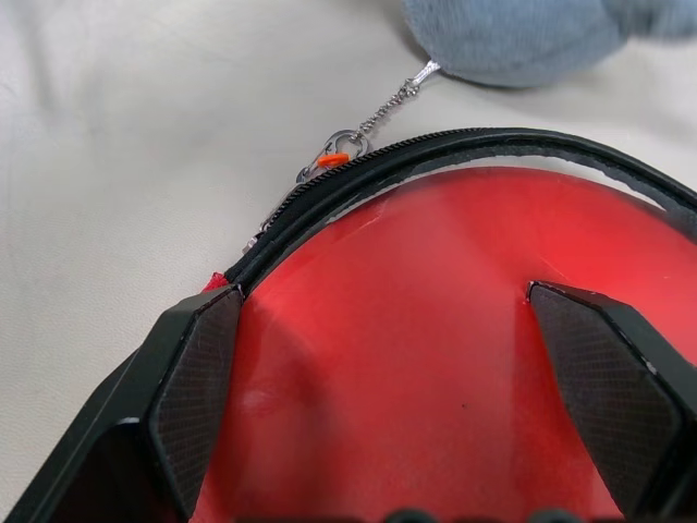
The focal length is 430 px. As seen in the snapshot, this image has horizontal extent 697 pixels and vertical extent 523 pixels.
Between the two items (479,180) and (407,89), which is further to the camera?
(407,89)

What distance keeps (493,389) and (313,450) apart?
0.041 meters

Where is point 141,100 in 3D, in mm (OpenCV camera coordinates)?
(-69, -55, 146)

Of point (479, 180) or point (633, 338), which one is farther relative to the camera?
point (479, 180)

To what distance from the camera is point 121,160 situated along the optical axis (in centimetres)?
13.5

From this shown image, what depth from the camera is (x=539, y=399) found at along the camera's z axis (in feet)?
0.306

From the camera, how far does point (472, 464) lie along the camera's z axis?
88 mm

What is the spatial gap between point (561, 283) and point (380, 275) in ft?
0.144

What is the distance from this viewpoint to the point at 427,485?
0.087 metres

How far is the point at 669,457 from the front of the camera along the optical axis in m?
0.061

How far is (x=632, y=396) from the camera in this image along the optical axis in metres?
0.068

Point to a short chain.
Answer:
(382, 110)

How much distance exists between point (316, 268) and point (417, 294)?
0.025 m

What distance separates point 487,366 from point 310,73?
118 mm

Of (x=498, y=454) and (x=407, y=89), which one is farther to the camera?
(x=407, y=89)

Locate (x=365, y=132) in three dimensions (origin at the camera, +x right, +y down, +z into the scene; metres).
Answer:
(0.008, -0.043, 0.145)

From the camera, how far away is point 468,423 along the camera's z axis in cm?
9.0

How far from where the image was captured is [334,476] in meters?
0.088
